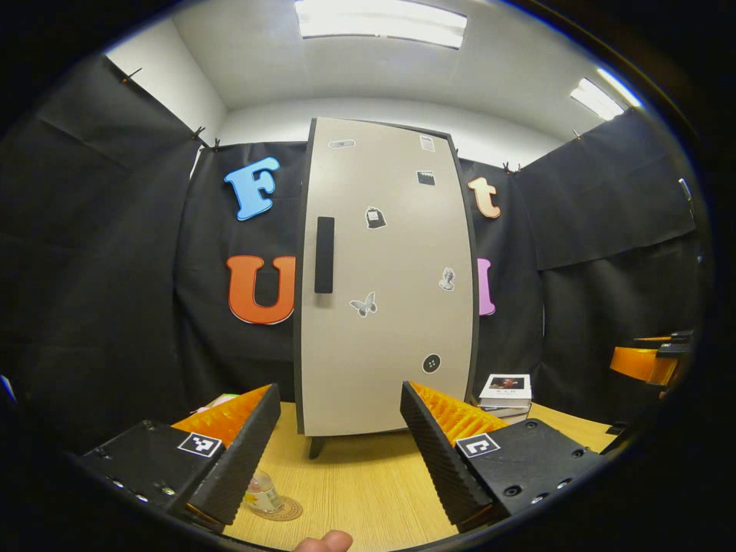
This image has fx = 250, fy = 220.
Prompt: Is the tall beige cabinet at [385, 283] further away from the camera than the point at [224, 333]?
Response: no

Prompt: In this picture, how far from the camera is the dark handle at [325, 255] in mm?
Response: Around 421mm.

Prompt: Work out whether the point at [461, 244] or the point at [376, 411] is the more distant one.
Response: The point at [461, 244] is further away.

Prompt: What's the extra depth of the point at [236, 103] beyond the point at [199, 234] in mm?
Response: Looks like 514mm.

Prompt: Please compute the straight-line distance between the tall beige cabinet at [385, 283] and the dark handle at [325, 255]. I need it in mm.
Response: roughly 121mm

